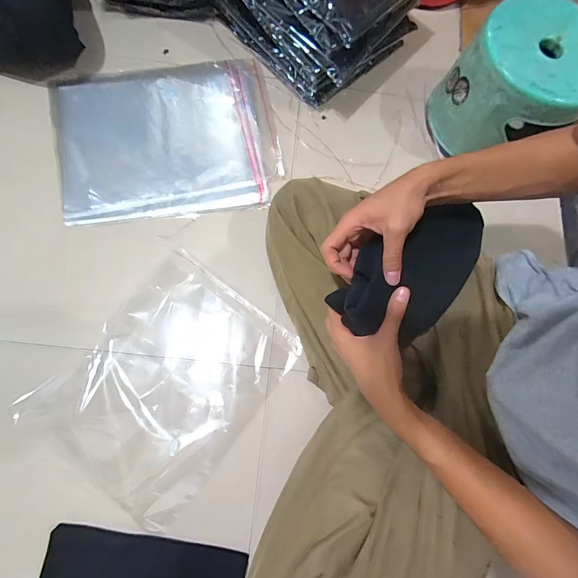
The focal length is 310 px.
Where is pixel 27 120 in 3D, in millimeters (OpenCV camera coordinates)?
(-526, -340, 616)

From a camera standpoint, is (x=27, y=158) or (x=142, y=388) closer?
(x=142, y=388)

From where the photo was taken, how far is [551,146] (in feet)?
1.113

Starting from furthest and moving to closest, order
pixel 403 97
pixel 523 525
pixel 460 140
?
pixel 403 97 → pixel 460 140 → pixel 523 525

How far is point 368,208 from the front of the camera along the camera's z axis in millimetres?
341

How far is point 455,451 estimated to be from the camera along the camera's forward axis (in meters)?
0.303

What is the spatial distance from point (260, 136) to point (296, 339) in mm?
413

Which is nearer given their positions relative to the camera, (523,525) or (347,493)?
(523,525)

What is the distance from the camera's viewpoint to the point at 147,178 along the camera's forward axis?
0.590m

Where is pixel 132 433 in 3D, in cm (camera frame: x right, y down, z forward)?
(-24.5, 22.6, 47.9)

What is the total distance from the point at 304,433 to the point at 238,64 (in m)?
0.751

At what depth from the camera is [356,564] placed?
0.997 ft

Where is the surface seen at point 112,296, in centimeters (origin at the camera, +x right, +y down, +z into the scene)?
(-31.4, 1.3, 54.3)

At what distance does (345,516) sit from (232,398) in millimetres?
242

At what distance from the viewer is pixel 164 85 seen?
0.638 meters

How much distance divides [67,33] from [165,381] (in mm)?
709

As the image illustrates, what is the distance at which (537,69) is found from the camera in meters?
0.495

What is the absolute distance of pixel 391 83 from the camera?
674mm

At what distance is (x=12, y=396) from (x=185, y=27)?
31.74 inches

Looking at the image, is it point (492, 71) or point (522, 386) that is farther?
point (492, 71)

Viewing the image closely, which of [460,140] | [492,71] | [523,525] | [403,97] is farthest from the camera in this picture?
[403,97]

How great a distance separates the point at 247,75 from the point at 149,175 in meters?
0.306

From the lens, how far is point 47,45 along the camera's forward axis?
0.613m
